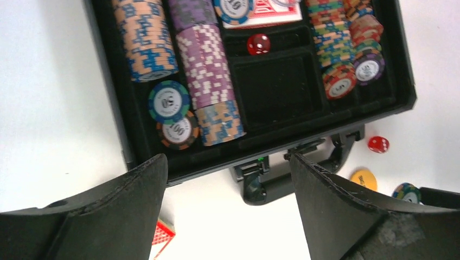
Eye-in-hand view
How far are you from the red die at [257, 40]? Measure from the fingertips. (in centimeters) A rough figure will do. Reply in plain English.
From the fingertips, the distance to the red die at [257, 40] comes to 14 centimeters.
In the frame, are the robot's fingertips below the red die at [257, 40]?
Yes.
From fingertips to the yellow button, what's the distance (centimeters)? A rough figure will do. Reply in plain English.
The straight-line distance between the gripper tips and the yellow button is 24 centimeters.
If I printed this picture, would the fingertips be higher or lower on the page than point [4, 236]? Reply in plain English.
In the picture, the fingertips appear higher than point [4, 236].
